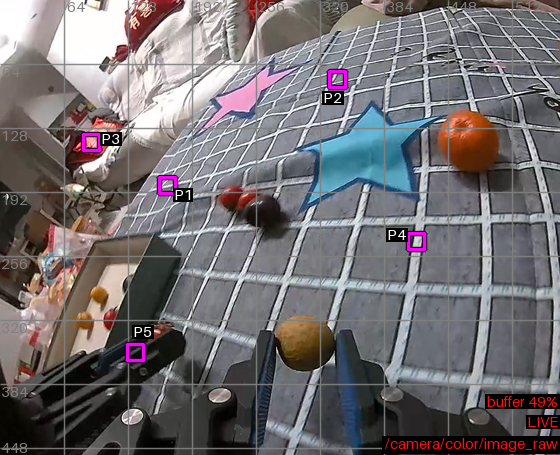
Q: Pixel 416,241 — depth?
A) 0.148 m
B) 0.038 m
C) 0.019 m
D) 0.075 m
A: A
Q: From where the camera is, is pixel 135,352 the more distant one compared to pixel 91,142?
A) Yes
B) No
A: B
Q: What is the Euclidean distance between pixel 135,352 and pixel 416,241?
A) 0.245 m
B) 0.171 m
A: B
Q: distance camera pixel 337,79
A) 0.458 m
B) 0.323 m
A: B
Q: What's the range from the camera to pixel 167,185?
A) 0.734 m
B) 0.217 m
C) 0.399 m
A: C
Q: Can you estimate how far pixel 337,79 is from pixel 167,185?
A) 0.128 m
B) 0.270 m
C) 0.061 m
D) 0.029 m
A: B
